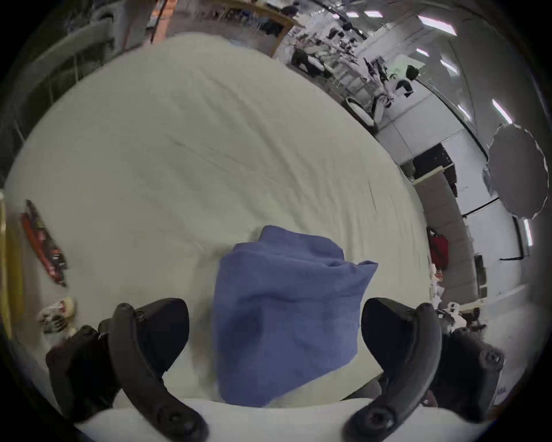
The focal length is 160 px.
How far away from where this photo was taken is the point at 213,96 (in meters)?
0.254

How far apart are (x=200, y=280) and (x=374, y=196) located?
1.732 feet

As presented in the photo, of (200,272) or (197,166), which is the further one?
(197,166)

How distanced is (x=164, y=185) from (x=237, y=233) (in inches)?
4.30

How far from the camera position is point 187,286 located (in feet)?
0.485

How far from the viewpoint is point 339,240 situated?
289 millimetres

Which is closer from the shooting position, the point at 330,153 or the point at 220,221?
the point at 220,221

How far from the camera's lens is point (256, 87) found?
0.347m

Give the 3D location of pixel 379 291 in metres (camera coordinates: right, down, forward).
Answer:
(0.240, 0.163, 0.312)

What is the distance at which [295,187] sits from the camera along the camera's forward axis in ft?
0.904

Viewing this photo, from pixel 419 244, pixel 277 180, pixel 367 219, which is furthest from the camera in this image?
pixel 419 244

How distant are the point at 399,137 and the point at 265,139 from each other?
346.5cm

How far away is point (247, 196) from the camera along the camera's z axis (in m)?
0.220

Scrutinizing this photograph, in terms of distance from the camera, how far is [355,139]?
609mm

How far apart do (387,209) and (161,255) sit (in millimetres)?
643

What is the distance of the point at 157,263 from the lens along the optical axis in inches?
5.38

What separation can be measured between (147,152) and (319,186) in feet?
0.981

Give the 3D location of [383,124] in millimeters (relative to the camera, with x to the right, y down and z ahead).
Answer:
(2301, -2079, 2621)

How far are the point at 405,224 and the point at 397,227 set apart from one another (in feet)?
0.561

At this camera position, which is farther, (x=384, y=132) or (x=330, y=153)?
(x=384, y=132)

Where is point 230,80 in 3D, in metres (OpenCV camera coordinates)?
(-0.117, -0.359, 0.304)

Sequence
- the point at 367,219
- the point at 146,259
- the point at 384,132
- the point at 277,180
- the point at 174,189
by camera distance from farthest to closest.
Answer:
1. the point at 384,132
2. the point at 367,219
3. the point at 277,180
4. the point at 174,189
5. the point at 146,259

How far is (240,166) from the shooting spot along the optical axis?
0.230 m
